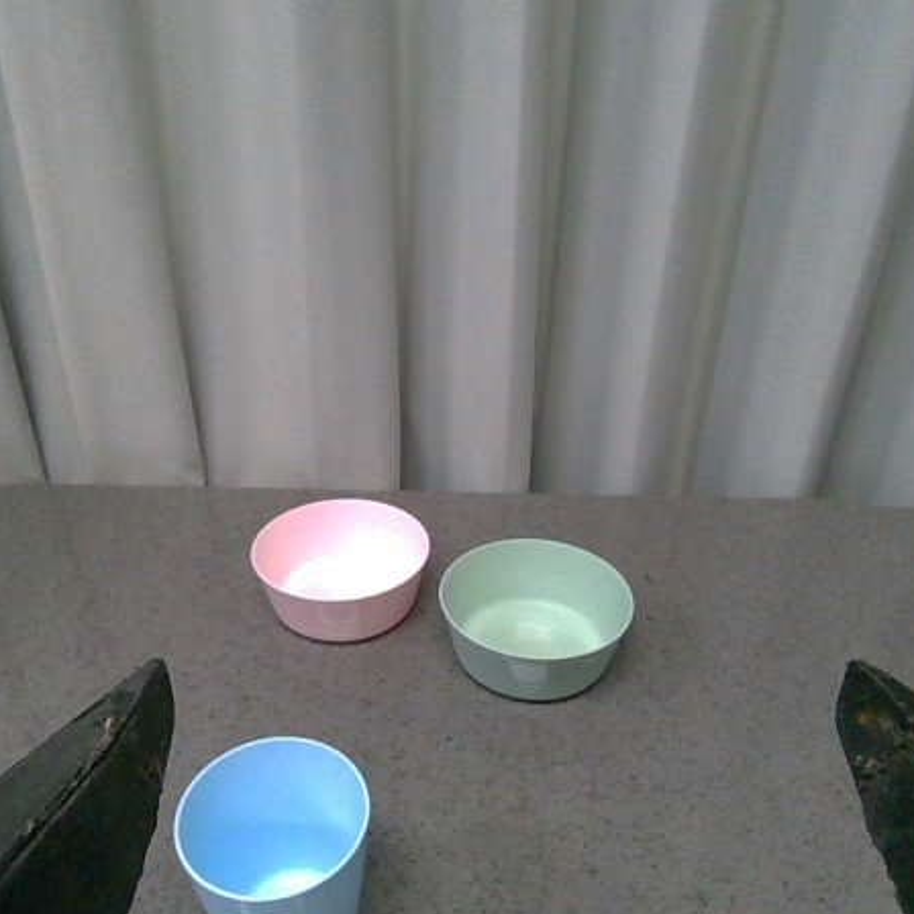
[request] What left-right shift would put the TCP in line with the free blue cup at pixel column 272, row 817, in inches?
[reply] 3.0 in left
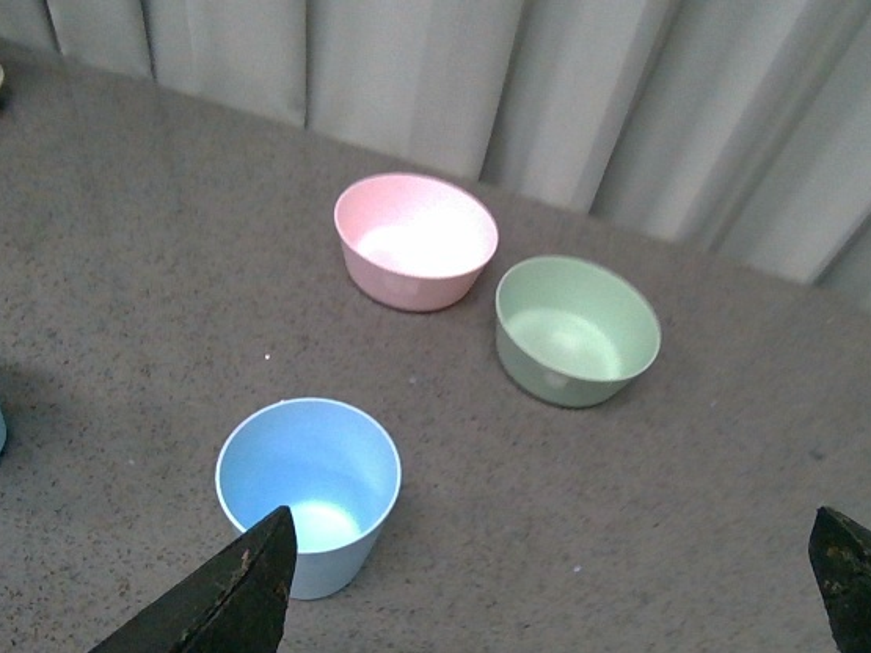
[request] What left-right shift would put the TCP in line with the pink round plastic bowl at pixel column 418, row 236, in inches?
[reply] 2.7 in left
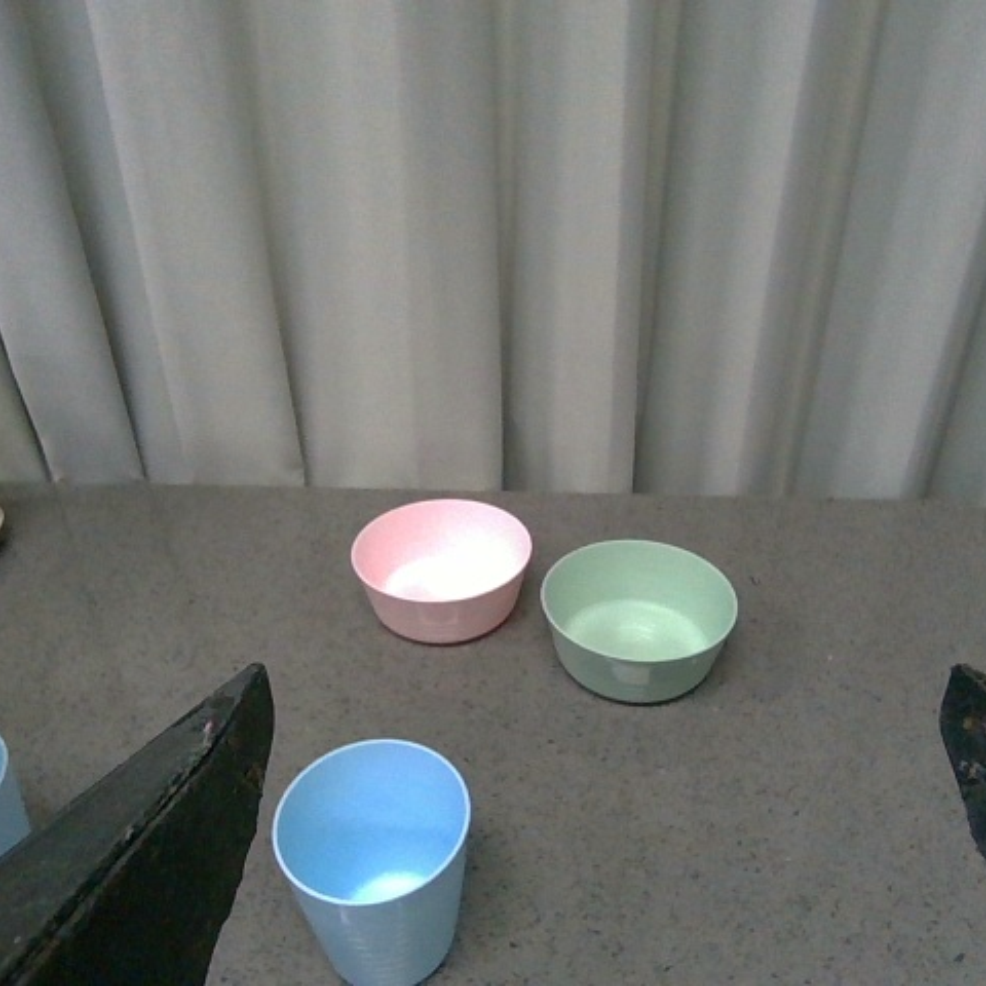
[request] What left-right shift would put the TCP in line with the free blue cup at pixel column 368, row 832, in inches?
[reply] 3.1 in left
